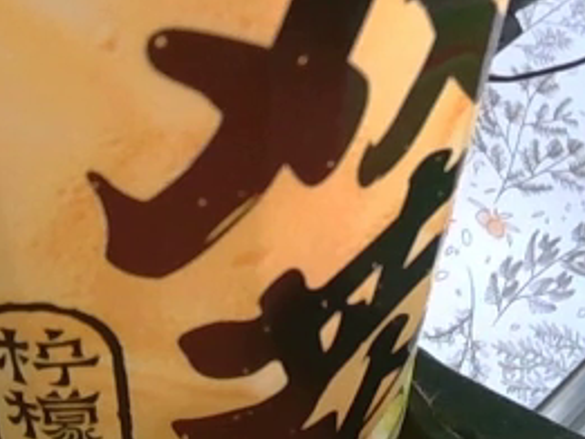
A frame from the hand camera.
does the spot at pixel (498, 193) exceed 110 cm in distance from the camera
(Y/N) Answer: N.
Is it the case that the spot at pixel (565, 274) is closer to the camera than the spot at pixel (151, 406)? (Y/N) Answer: N.
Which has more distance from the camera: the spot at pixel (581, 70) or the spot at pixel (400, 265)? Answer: The spot at pixel (581, 70).
